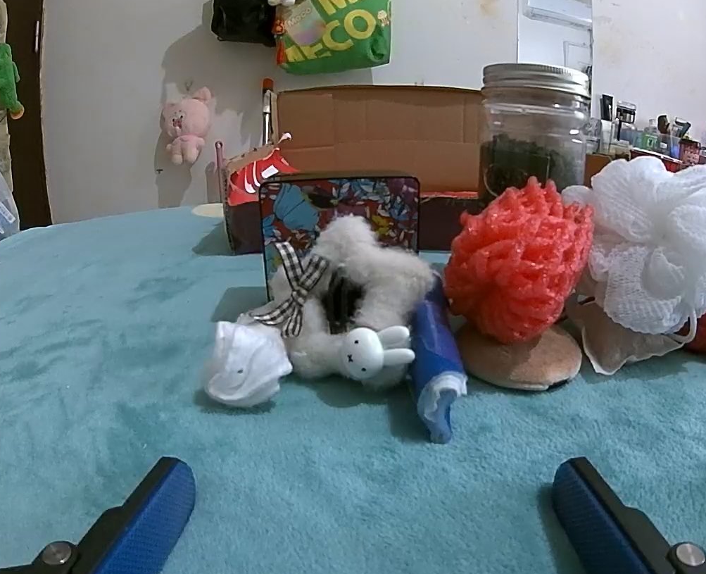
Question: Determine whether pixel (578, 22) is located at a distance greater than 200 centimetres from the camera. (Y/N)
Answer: N

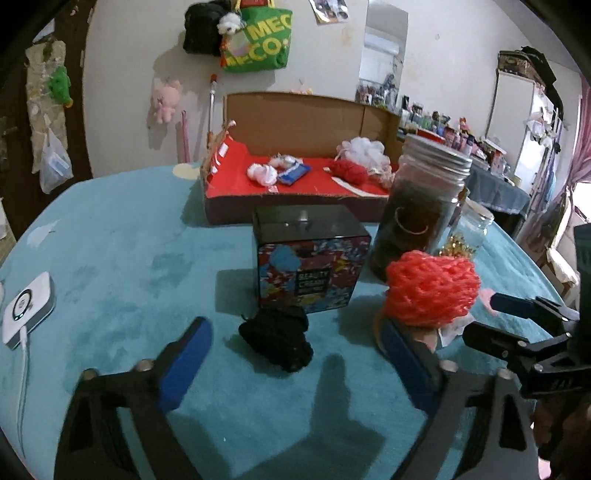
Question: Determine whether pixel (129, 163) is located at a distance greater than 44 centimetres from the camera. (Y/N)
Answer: Y

